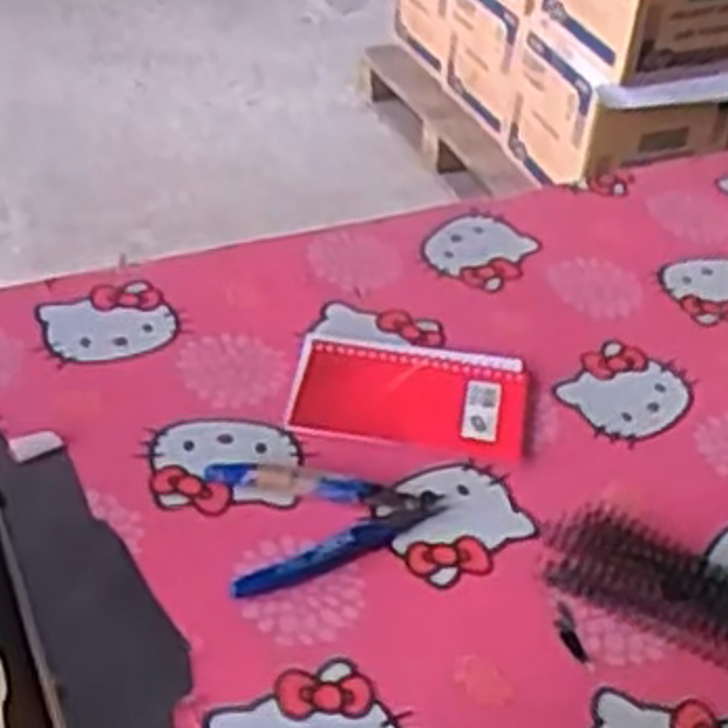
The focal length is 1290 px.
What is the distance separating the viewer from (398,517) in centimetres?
67.8

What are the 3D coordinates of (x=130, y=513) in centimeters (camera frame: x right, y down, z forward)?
(-12.0, 7.7, 67.6)

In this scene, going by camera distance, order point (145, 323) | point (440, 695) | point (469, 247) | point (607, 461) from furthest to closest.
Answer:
1. point (469, 247)
2. point (145, 323)
3. point (607, 461)
4. point (440, 695)

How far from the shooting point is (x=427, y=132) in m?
2.878

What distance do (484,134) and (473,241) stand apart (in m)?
1.919

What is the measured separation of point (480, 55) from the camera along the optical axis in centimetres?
280.0

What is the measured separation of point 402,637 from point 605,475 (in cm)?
16.3

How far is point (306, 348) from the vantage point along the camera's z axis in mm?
784

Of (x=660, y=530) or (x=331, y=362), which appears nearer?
(x=660, y=530)

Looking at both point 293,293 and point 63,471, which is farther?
point 293,293

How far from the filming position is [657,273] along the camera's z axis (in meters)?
0.885

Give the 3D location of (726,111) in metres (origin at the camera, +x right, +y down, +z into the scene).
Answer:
(0.682, -0.473, 2.379)

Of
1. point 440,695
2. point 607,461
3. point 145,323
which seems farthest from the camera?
point 145,323

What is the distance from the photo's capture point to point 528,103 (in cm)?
253.8

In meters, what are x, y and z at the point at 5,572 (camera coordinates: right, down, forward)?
(-0.177, 0.102, 0.652)

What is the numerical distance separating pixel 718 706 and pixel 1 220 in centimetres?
229.9

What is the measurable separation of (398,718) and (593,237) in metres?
0.430

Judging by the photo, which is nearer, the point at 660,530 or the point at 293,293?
the point at 660,530

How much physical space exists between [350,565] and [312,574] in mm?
20

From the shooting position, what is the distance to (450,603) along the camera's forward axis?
644mm

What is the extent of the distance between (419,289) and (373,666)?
312 millimetres

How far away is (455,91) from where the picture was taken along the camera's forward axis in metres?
2.892

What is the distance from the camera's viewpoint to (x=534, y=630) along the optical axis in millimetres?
631
